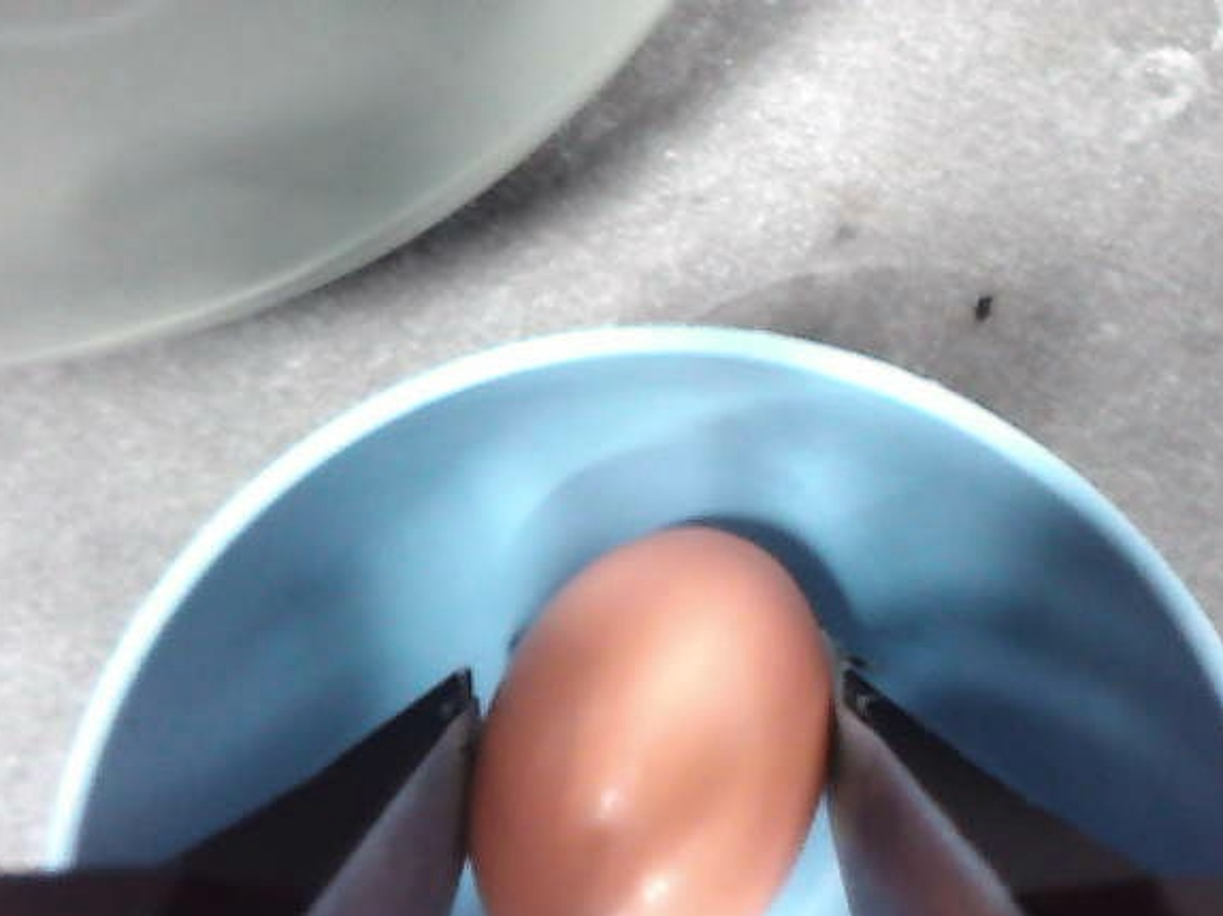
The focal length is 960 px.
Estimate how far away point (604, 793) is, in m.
0.104
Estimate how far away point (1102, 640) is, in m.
0.101
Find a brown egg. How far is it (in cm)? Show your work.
Pixel: (657, 740)
Edges: (494, 700), (804, 832)
Span in pixels = √((804 − 494)² + (832 − 700)²) = 337 px
Actual span ≈ 4.0 cm
Depth = focal length × actual span ÷ span in pixels = 960 × 4.0 ÷ 337 = 11.4 cm
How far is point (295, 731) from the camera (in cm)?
11.7
